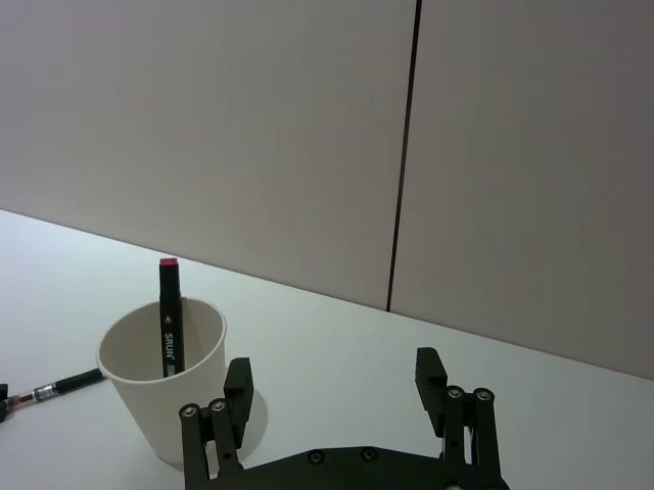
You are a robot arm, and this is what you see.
> Which has more distance from the camera: the white paper cup at 154,419 or pixel 122,192?
A) the white paper cup at 154,419 B) pixel 122,192
B
> Pick the nearer of pixel 356,353 and pixel 46,280.
A) pixel 356,353 B) pixel 46,280
A
> Camera distance of pixel 206,67?
A) 114.6cm B) 68.2cm C) 192.7cm D) 40.5cm
D
> Find the distance between pixel 569,372 and the camera.
A) 39.5cm B) 77.9cm C) 153.8cm D) 303.7cm
A
> How much is the distance from the white paper cup at 154,419 to pixel 206,67?
A) 32.7cm B) 296.7cm C) 142.3cm D) 68.2cm
A
> Camera-to-pixel 369,349 range?
A) 75.1cm B) 230.8cm C) 131.7cm D) 42.8cm
D
> Report the depth value at pixel 648,162.
A) 29.9cm B) 14.2cm
A
